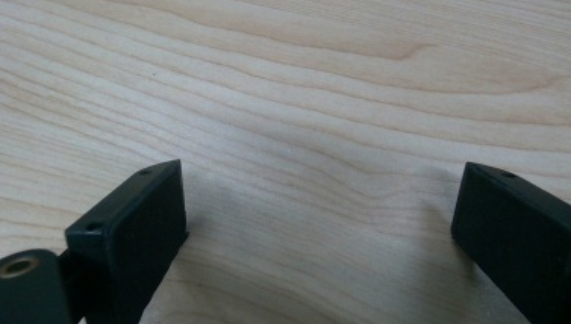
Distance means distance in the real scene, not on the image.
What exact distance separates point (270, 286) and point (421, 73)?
0.098m

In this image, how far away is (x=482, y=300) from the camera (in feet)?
0.298

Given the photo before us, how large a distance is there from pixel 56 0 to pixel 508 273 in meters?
0.201

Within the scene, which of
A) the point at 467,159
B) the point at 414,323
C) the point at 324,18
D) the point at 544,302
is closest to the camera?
the point at 544,302

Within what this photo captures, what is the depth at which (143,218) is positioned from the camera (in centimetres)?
6.8

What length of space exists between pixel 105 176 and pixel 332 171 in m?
0.076

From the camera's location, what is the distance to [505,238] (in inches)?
2.83

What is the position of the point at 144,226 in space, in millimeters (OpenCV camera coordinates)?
(-30, 14, 69)

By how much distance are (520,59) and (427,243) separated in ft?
0.297

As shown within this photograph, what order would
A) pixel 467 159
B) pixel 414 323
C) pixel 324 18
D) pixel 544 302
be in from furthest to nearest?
pixel 324 18 → pixel 467 159 → pixel 414 323 → pixel 544 302

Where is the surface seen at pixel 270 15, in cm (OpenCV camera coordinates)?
(-0.7, -6.5, 14.6)

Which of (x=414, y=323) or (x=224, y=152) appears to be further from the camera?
(x=224, y=152)

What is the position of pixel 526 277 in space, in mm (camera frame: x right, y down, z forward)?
(49, 24, 66)

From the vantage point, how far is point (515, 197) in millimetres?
69

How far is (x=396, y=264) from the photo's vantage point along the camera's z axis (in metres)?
0.096

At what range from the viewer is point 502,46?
136 mm

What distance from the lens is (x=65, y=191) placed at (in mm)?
107

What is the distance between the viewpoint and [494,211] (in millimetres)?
75

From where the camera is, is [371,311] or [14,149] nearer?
[371,311]

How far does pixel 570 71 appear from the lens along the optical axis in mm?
129

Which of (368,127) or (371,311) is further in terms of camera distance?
(368,127)

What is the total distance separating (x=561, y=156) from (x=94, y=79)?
0.570 feet

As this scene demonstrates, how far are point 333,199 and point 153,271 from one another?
57 mm
